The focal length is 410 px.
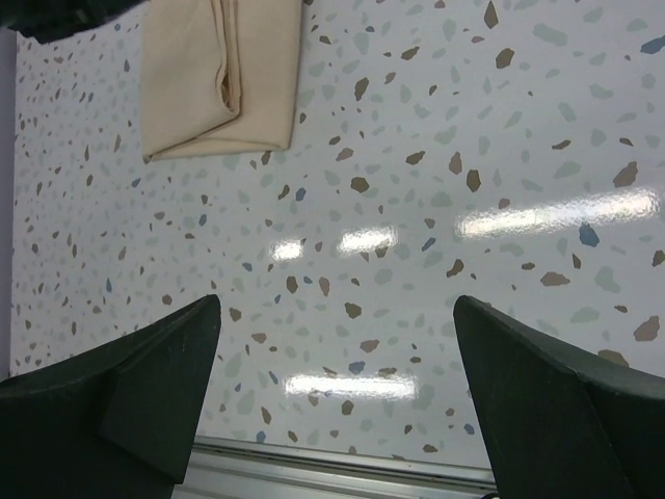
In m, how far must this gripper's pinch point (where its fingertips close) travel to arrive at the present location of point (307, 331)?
0.293

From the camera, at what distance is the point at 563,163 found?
336mm

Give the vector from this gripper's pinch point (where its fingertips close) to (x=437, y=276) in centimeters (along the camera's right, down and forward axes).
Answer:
(9.1, 0.1, 22.7)

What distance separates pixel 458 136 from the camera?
37.6 cm

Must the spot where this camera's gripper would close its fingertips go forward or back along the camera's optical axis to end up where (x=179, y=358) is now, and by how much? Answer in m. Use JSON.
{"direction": "back", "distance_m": 0.038}

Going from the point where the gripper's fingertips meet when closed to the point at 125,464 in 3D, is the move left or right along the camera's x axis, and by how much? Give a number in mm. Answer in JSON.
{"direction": "left", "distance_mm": 43}

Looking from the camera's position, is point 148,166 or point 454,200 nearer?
point 454,200

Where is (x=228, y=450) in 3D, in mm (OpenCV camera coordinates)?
(-131, 226, 471)

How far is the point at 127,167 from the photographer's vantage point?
58.6 cm

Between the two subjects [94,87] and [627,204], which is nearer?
[627,204]

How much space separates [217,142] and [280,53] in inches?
5.15

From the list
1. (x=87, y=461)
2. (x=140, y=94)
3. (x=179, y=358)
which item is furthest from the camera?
(x=140, y=94)

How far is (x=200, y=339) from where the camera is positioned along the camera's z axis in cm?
12.8

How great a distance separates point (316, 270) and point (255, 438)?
0.202 metres

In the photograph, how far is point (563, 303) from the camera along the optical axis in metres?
0.329

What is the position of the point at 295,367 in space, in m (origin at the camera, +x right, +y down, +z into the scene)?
(-0.048, 0.119, 0.437)

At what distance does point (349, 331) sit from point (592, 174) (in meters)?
0.255

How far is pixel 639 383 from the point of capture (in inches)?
2.74

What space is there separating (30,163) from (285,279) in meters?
0.575

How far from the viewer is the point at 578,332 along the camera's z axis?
324 mm

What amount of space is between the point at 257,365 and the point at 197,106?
0.312 meters

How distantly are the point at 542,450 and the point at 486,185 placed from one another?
30.9 centimetres

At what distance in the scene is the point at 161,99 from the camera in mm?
526

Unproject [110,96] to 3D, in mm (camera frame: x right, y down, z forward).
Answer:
(-351, -243, 616)

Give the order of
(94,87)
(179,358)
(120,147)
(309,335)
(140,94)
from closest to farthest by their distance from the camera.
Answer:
(179,358)
(309,335)
(140,94)
(120,147)
(94,87)

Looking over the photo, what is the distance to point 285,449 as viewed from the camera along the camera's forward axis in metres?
0.437

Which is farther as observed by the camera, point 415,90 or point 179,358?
point 415,90
